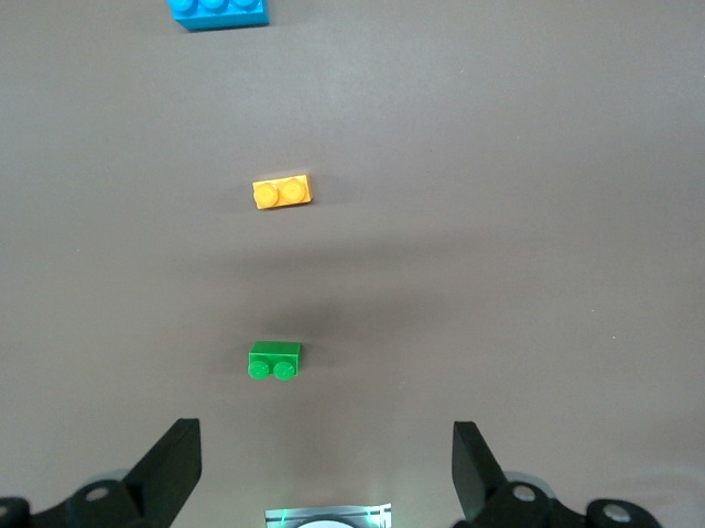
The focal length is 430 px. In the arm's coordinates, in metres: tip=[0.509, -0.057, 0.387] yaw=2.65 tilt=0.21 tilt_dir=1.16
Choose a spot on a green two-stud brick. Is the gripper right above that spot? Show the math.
Green two-stud brick: at (275, 359)
Where the gripper would land: (342, 228)
Gap right in the picture ≈ -0.086 m
Gap up in the picture ≈ -0.156 m
Picture right, in the arm's axes = (cos(yaw), sin(yaw)) = (cos(2.65), sin(2.65)) = (-0.882, 0.472)
Picture up, in the arm's axes = (-sin(yaw), cos(yaw)) = (-0.472, -0.882)
Move = gap right × picture right + gap up × picture up = -0.086 × (-0.882, 0.472) + (-0.156) × (-0.472, -0.882) = (0.149, 0.097) m
Target = tip + move = (0.509, -0.057) + (0.149, 0.097) = (0.658, 0.040) m
Length of the move = √(0.149² + 0.097²) = 0.178 m
Lined up (within 0.02 m)? 0.178 ≥ 0.02, so no
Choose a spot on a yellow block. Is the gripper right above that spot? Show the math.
Yellow block: at (282, 193)
Where the gripper would land: (342, 228)
Gap right in the picture ≈ -0.065 m
Gap up in the picture ≈ 0.050 m
Picture right, in the arm's axes = (cos(yaw), sin(yaw)) = (cos(2.65), sin(2.65)) = (-0.882, 0.472)
Picture up, in the arm's axes = (-sin(yaw), cos(yaw)) = (-0.472, -0.882)
Move = gap right × picture right + gap up × picture up = -0.065 × (-0.882, 0.472) + 0.050 × (-0.472, -0.882) = (0.034, -0.075) m
Target = tip + move = (0.509, -0.057) + (0.034, -0.075) = (0.543, -0.132) m
Length of the move = √(0.034² + (-0.075)²) = 0.082 m
Lined up (within 0.02 m)? 0.082 ≥ 0.02, so no
